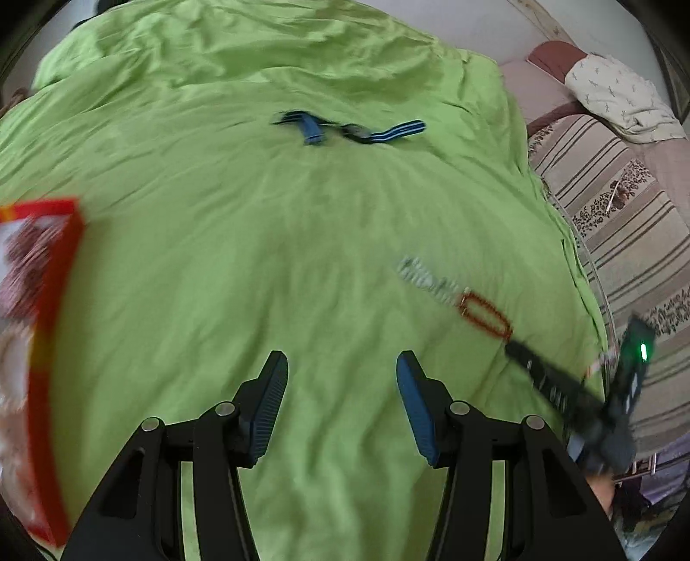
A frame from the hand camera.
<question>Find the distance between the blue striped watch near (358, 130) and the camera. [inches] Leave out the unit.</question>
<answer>13</answer>
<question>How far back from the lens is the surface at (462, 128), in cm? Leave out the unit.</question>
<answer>35</answer>
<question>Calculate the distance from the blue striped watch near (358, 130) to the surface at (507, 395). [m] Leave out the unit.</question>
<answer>0.37</answer>
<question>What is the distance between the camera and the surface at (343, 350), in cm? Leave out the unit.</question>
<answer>18</answer>
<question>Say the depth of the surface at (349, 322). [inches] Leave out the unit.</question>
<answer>8</answer>
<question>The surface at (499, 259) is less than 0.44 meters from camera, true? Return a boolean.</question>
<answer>True</answer>
